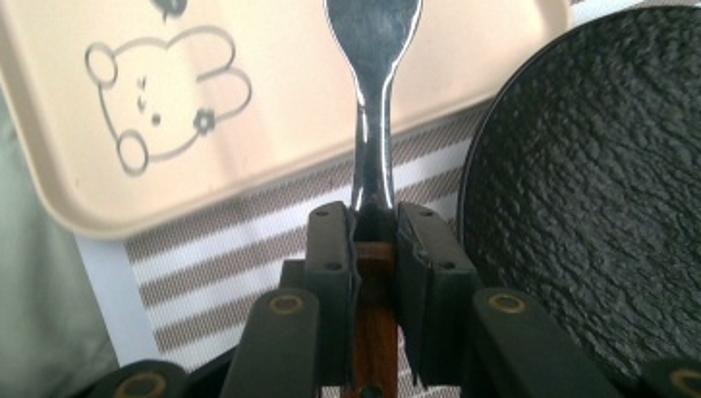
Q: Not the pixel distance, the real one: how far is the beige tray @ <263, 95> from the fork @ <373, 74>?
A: Roughly 12.3 centimetres.
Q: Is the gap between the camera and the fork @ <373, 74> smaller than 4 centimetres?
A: No.
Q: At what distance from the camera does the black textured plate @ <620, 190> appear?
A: Roughly 20.8 centimetres.
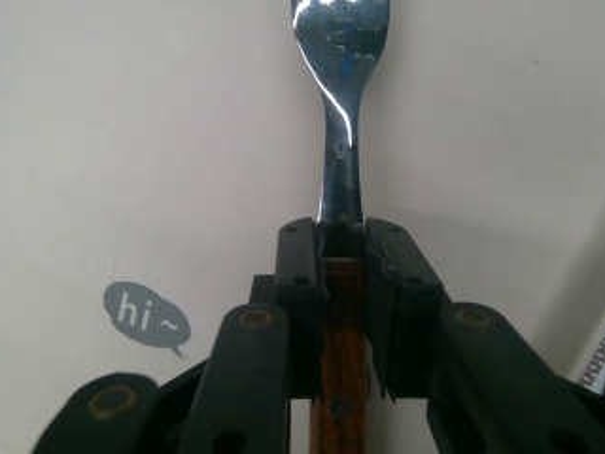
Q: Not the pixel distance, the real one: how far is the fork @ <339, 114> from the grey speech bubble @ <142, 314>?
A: Roughly 9.2 centimetres.
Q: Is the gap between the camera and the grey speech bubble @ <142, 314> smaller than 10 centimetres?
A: No.
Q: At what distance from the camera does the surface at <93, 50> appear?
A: Roughly 13.2 centimetres.
